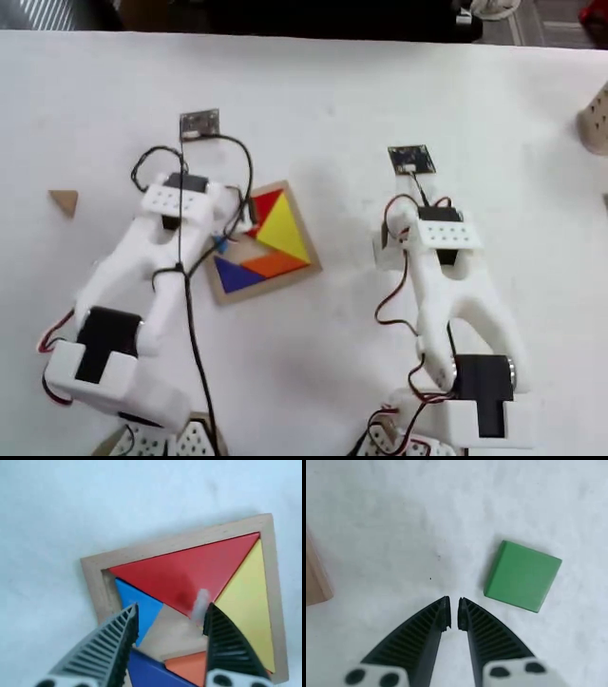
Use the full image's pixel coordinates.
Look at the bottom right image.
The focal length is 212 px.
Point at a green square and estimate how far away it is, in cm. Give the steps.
Location: (522, 574)
Endpoints: (491, 566), (550, 587)
Size in pixels = √((550 - 491)² + (587 - 566)²) = 63 px
Actual size ≈ 3.7 cm
Distance = focal length · actual size / size in pixels = 212 · 3.7 / 63 = 12.5 cm
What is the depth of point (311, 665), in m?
0.152
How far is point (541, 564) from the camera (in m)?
0.126
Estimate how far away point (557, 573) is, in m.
0.134
